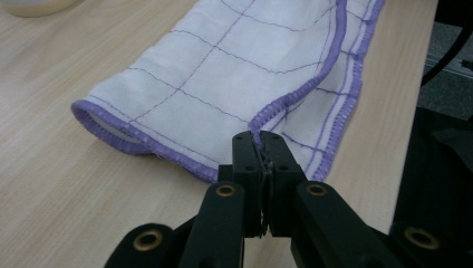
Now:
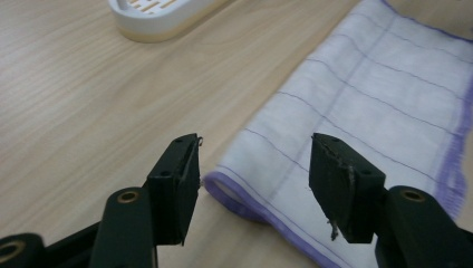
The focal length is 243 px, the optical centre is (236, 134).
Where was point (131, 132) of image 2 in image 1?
[15, 105]
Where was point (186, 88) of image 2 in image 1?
[81, 54]
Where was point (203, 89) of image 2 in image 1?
[99, 53]
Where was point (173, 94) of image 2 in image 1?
[66, 62]
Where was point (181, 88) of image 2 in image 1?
[75, 55]
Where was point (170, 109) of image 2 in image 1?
[61, 77]
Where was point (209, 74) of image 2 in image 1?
[106, 37]
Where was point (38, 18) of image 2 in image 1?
out of view
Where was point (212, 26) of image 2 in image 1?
out of view
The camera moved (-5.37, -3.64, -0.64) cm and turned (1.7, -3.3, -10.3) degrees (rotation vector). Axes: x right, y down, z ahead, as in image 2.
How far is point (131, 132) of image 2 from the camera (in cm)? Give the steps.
Match in image 1: (15, 105)
Lens distortion: small
Without the rotation = (15, 105) rotated by (-1.7, 3.3, 10.3) degrees = (48, 78)
Parallax in x = 48 - 131 = -83 px
Pixels from centre = 48 - 236 = -188 px
Depth = (focal length * move right - pixels from centre * move ahead) / parallax = (243 * (-5.37) - (-188) * (-0.64)) / (-83) = (-1304.91 - 120.32) / (-83) = -1425.23 / (-83) = 17.2 cm
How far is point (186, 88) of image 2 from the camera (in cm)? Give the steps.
Match in image 1: (81, 54)
Lens distortion: small
Without the rotation = (81, 54) rotated by (-1.7, 3.3, 10.3) degrees = (117, 40)
Parallax in x = 117 - 186 = -69 px
Pixels from centre = 117 - 236 = -119 px
Depth = (focal length * move right - pixels from centre * move ahead) / parallax = (243 * (-5.37) - (-119) * (-0.64)) / (-69) = (-1304.91 - 76.16) / (-69) = -1381.07 / (-69) = 20.0 cm
